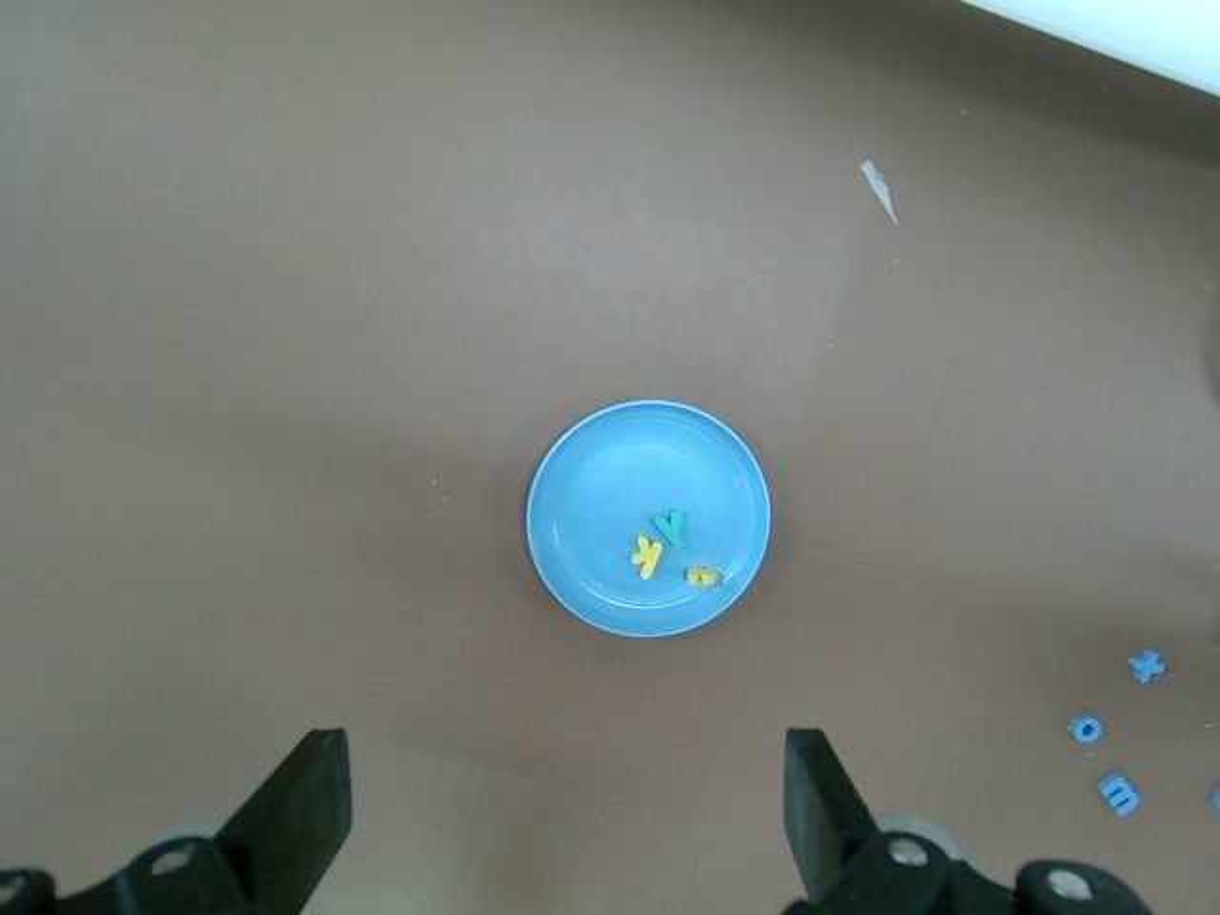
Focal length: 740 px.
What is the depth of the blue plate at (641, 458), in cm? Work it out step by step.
True size ≈ 19.8 cm
Edges: (527, 518), (769, 518)
Apparent size = 769 - 527 = 242 px
Distance from the camera = focal length × true size / apparent size = 740 × 19.8 / 242 = 60.5 cm
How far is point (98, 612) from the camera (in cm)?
61.8
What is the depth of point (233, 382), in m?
0.592
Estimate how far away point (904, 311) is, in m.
0.606
